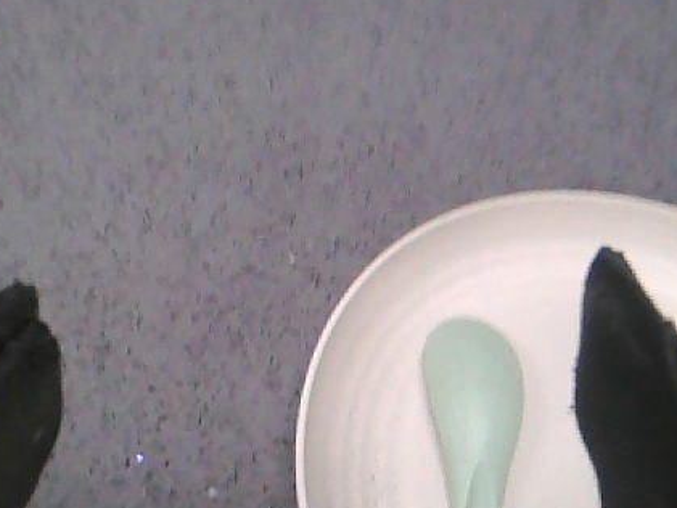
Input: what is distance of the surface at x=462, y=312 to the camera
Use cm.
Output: 32.5 centimetres.
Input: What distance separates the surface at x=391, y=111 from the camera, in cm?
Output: 39.9 centimetres.
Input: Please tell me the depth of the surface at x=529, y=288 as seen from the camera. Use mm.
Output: 332 millimetres.
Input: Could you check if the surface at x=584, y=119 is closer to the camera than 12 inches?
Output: Nope.
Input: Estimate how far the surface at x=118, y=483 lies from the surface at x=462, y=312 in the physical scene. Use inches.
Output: 5.7 inches.
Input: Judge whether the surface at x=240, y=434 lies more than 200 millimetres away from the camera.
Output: Yep.
